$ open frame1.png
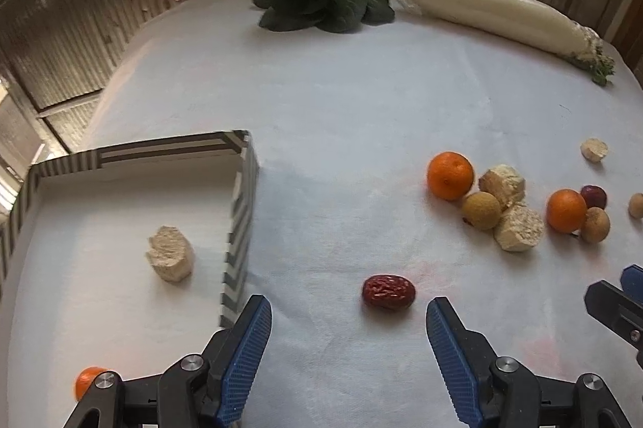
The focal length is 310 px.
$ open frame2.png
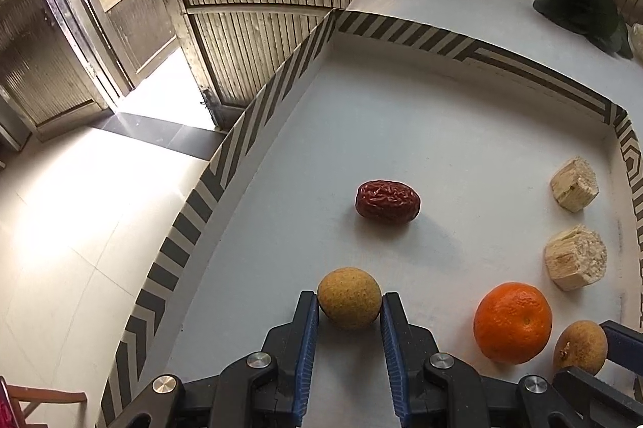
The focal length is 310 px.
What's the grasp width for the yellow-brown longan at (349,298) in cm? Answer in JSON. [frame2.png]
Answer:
{"answer_cm": 2.4}
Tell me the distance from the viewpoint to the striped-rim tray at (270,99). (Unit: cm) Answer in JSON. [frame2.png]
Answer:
{"answer_cm": 14.6}
